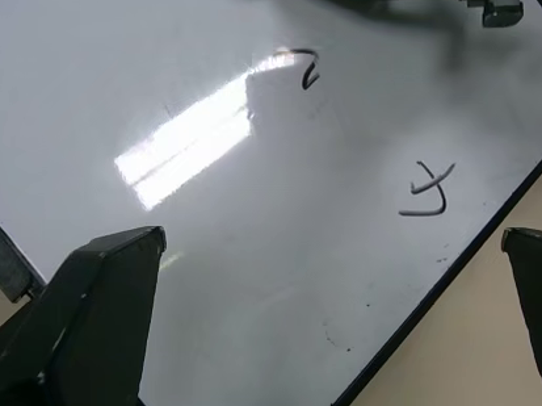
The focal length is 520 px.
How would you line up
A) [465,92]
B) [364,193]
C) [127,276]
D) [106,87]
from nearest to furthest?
[127,276] < [106,87] < [364,193] < [465,92]

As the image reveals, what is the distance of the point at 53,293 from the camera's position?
0.071 meters

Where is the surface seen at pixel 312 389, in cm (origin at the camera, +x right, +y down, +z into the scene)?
(1.4, 6.3, 17.3)

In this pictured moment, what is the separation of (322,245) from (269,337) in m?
0.038

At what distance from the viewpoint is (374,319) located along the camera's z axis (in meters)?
0.188

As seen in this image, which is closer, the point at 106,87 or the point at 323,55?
the point at 106,87

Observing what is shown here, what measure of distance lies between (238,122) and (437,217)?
9.1cm

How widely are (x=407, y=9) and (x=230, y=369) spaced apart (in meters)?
0.173

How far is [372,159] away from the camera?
206mm

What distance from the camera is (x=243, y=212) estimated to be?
0.180 meters

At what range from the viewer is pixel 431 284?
7.91 inches

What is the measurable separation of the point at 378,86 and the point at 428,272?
0.080 meters

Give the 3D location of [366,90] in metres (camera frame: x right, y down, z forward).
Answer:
(0.040, -0.047, 0.214)

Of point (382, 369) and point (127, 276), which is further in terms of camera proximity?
point (382, 369)

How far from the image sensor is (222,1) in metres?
0.198

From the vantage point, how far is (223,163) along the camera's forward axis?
18.2 cm

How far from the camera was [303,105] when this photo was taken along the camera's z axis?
0.200 meters

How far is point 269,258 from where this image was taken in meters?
0.180

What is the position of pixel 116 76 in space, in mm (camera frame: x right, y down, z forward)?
(-52, -42, 174)

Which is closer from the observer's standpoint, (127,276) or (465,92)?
(127,276)

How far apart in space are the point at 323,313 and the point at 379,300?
2.4cm

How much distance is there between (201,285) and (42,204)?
0.054 m

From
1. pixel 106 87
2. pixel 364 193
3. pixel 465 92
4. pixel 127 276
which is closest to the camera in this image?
pixel 127 276
